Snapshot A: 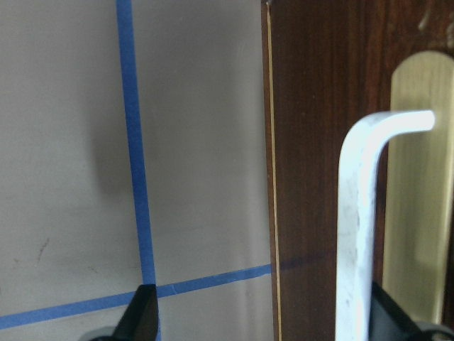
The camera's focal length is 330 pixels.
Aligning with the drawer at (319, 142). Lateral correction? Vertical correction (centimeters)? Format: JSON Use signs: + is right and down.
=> {"right_cm": 4.2, "down_cm": -7.0}
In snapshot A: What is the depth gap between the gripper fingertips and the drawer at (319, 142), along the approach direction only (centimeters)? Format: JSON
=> {"result_cm": 4.7}
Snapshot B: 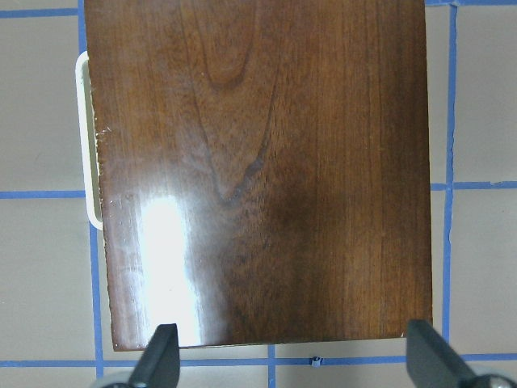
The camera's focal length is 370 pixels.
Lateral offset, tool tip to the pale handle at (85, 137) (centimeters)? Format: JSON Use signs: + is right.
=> {"right_cm": -19.2}
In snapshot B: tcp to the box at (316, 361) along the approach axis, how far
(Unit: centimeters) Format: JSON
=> {"result_cm": 34.0}
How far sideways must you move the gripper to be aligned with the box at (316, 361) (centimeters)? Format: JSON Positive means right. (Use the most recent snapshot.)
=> {"right_cm": 6.2}
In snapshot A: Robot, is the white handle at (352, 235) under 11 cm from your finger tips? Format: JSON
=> {"result": true}
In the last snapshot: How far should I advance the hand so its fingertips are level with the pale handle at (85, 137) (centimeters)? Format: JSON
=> {"result_cm": 23.0}
